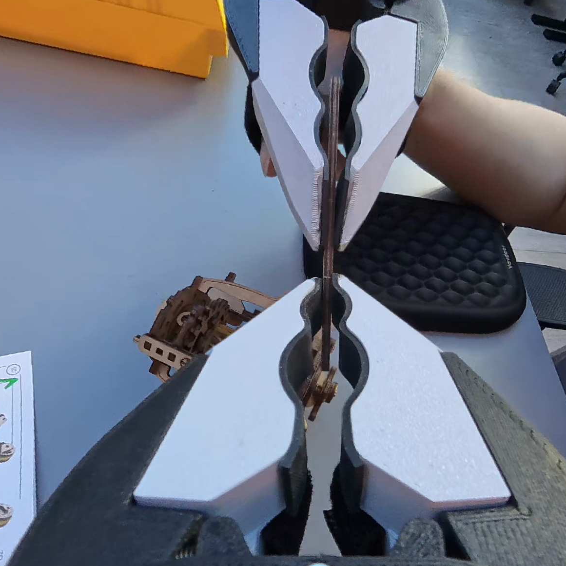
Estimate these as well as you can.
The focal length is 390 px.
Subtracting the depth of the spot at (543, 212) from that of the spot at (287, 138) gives -20 centimeters.
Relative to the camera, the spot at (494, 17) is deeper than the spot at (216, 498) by 251 centimeters.
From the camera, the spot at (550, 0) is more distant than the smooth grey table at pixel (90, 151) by 257 centimeters.
